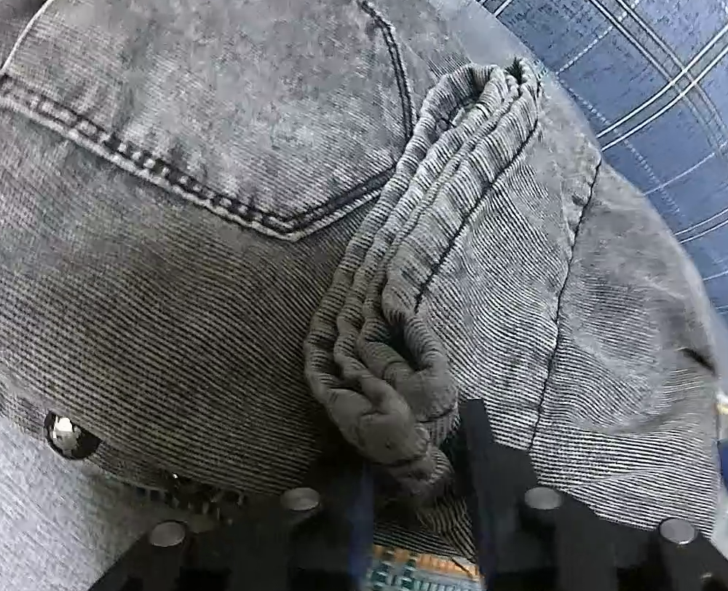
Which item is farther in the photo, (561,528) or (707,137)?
(707,137)

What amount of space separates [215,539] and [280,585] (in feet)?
0.06

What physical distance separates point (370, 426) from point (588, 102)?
1.221 ft

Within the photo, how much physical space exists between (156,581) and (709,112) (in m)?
0.48

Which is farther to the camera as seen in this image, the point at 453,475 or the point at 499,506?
the point at 453,475

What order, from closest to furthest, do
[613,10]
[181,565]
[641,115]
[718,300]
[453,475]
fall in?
1. [181,565]
2. [453,475]
3. [613,10]
4. [641,115]
5. [718,300]

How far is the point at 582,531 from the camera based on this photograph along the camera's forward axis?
62mm

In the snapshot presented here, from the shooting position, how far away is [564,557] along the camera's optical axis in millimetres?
57

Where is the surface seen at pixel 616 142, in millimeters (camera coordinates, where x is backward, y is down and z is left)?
(-360, -148, -235)

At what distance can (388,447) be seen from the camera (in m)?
0.09

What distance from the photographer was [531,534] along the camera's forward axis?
0.07 meters

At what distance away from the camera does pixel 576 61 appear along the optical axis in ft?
1.02

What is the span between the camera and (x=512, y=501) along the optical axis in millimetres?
77

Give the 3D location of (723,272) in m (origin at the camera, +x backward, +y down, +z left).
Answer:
(-0.421, -0.029, -0.436)

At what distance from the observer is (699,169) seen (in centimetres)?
34.4

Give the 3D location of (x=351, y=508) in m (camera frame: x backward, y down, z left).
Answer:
(-0.079, 0.040, 0.003)

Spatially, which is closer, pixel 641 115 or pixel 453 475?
pixel 453 475

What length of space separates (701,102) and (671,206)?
0.416ft

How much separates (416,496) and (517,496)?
0.094 ft

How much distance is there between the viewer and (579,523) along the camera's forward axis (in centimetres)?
6.4

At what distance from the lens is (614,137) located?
35.6cm

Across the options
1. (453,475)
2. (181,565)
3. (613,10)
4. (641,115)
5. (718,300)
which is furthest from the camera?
(718,300)
